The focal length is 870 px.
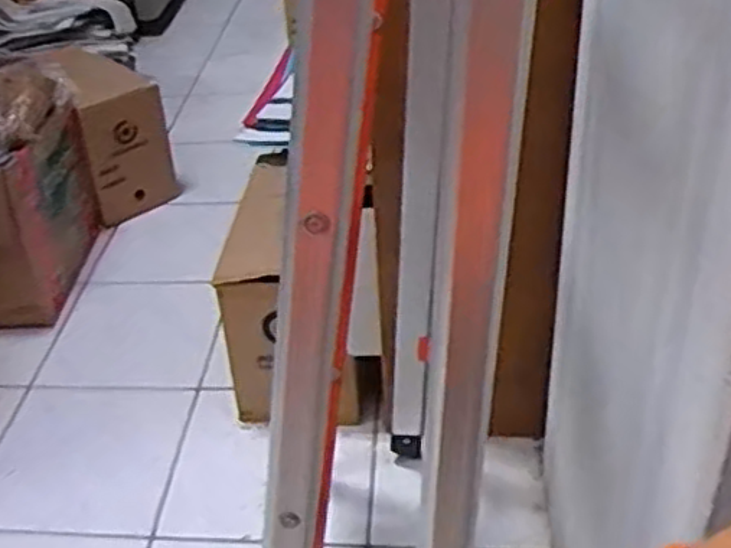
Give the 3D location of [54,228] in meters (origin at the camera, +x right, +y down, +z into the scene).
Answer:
(-0.579, -0.084, 1.573)

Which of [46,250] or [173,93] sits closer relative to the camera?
[46,250]

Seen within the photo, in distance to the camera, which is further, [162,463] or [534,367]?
[162,463]

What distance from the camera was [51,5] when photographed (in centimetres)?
212.4

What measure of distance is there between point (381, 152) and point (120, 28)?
135.4 centimetres

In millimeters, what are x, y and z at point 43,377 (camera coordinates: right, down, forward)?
(-549, 177, 1449)

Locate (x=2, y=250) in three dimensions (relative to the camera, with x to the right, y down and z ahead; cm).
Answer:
(-62.6, -4.1, 145.2)

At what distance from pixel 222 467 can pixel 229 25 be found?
170.4 cm

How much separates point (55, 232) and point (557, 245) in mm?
959

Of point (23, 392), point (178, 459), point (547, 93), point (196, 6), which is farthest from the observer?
point (196, 6)

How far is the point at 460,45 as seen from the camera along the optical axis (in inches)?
35.74

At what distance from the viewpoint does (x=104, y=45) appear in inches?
82.46

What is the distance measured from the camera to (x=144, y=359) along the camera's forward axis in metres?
1.48

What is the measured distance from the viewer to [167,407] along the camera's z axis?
1.38 meters

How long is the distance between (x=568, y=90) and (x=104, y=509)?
84.1 centimetres

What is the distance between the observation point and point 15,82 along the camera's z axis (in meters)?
1.48

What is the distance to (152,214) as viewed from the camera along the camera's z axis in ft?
6.01

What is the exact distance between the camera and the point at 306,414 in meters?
0.59

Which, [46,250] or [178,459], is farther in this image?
[46,250]

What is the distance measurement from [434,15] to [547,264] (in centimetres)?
34.5

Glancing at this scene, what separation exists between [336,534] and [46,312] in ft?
2.38

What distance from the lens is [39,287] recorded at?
1513 mm

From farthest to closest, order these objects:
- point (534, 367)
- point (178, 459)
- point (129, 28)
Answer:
point (129, 28) → point (178, 459) → point (534, 367)
